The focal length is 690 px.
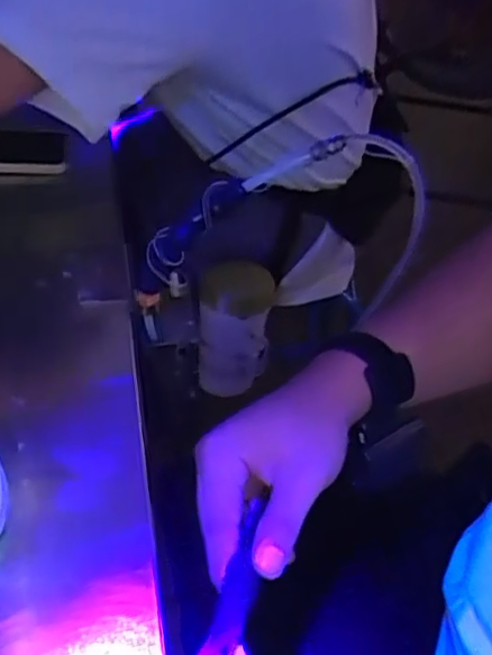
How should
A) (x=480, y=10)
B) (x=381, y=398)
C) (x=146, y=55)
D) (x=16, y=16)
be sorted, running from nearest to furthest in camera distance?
(x=381, y=398)
(x=16, y=16)
(x=146, y=55)
(x=480, y=10)

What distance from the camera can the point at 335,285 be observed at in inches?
40.14

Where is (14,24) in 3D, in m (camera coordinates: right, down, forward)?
(-0.178, -0.230, 0.543)

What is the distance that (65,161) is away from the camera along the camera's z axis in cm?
77.3

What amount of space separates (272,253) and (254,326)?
19.3cm

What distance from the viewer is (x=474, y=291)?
47.2 cm

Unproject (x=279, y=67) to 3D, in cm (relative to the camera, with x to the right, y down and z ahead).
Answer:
(3.6, -28.7, 80.4)

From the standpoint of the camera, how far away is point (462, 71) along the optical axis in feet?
5.499

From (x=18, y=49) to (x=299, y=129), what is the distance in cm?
31.0

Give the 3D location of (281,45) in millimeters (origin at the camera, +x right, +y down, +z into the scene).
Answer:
(38, -305, 789)

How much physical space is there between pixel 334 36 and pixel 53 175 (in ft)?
1.171

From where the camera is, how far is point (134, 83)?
0.618 metres

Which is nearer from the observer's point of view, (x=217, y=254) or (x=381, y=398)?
(x=381, y=398)

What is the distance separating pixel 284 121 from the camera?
730mm

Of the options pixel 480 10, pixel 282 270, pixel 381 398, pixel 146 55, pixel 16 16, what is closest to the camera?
pixel 381 398

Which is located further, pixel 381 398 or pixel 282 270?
pixel 282 270

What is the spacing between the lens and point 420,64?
1600 mm

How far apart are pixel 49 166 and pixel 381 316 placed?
466 millimetres

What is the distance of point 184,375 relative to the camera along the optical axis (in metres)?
0.702

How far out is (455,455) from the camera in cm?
64.8

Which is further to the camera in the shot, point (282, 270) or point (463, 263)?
point (282, 270)

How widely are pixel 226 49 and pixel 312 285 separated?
35.5 centimetres

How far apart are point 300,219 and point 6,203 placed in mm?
346
